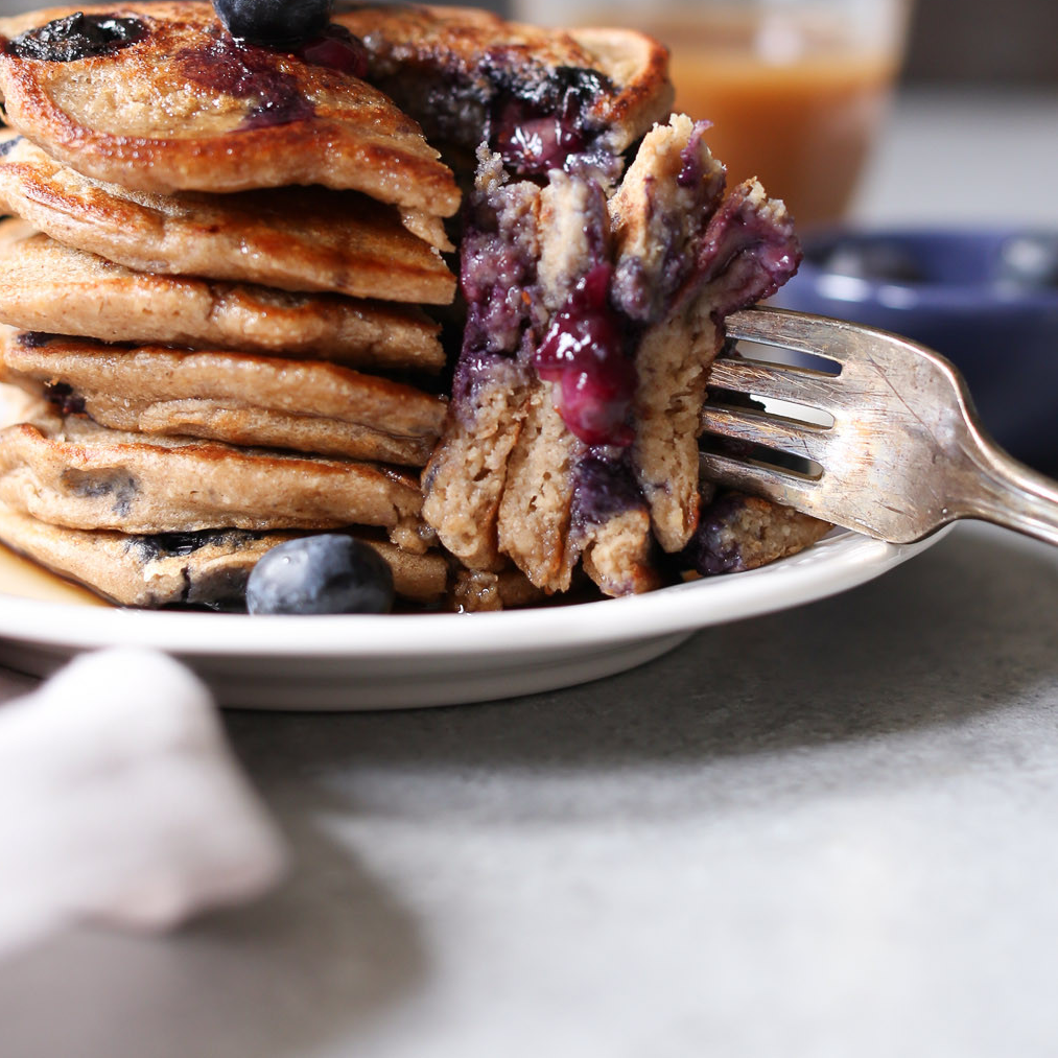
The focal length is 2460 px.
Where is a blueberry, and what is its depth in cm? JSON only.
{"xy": [321, 578], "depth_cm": 28.8}
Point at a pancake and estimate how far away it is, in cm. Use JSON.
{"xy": [205, 228], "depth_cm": 29.7}
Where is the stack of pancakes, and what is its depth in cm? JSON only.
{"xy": [321, 290], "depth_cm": 30.6}
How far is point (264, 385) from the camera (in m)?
0.299
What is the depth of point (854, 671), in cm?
31.3
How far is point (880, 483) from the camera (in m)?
0.302
